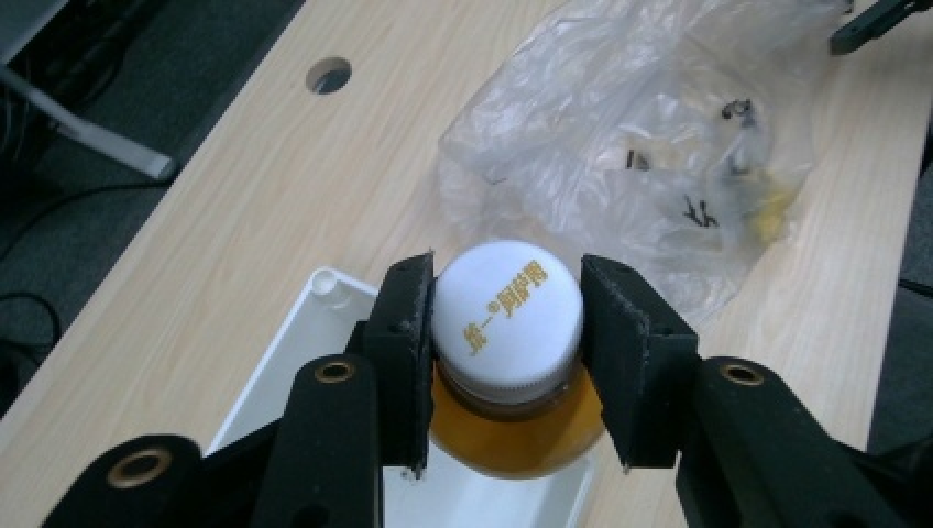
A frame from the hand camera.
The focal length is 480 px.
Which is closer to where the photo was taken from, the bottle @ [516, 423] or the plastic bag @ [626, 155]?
bottle
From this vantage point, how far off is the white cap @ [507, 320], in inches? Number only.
3.5
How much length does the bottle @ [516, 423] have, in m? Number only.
0.048
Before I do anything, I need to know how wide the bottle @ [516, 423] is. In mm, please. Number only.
26
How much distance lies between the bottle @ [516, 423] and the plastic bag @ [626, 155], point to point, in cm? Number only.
31.2
